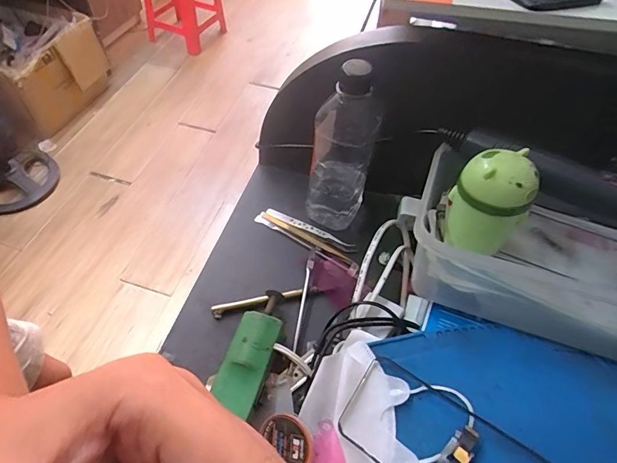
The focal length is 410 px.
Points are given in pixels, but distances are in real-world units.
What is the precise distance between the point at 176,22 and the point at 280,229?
2103 millimetres

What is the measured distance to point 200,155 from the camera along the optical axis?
177.2cm

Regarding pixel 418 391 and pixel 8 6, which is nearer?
pixel 418 391

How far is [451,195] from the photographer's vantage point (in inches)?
14.36

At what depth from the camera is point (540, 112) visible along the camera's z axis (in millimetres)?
410

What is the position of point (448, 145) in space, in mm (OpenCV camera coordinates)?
(133, -82, 412)

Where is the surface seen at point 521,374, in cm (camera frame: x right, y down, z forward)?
(16.5, 11.2, 34.1)

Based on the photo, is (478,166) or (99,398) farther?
(478,166)

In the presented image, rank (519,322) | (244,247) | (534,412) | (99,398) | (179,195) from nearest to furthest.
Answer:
(99,398) < (534,412) < (519,322) < (244,247) < (179,195)

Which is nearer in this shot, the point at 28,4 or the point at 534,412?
the point at 534,412

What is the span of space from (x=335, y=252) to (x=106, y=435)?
375 millimetres

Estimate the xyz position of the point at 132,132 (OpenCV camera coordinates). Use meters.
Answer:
(-0.802, -0.450, 1.823)

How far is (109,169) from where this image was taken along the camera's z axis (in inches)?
65.79

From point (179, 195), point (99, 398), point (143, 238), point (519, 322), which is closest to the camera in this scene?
point (99, 398)

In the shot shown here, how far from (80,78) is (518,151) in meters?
1.880

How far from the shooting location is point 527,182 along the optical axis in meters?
0.314

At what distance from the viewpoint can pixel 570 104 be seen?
1.279 feet

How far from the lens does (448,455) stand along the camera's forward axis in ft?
1.029

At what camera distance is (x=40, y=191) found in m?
1.502

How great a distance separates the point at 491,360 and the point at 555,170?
0.540ft

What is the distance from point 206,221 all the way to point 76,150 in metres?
0.706

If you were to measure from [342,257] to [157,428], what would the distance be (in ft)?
1.219

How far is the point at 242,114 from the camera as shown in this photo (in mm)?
2011
